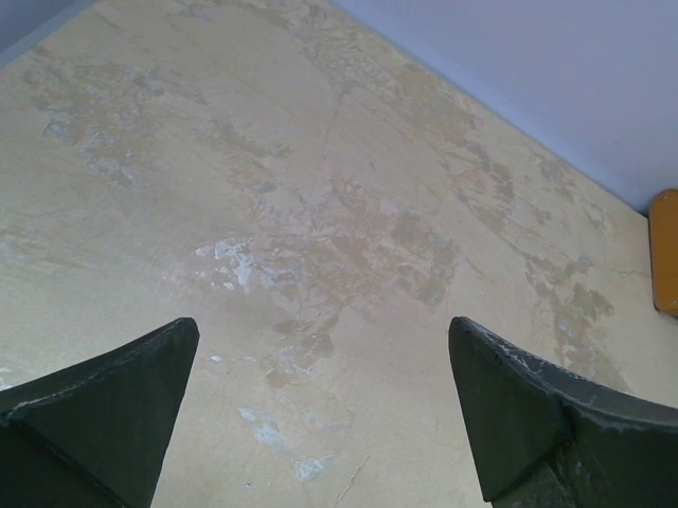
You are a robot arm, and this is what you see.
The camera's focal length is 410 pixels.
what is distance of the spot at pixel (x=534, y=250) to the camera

44.7 cm

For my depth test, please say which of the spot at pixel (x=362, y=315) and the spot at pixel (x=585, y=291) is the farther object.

the spot at pixel (x=585, y=291)

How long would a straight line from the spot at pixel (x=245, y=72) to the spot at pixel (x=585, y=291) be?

42.5 cm

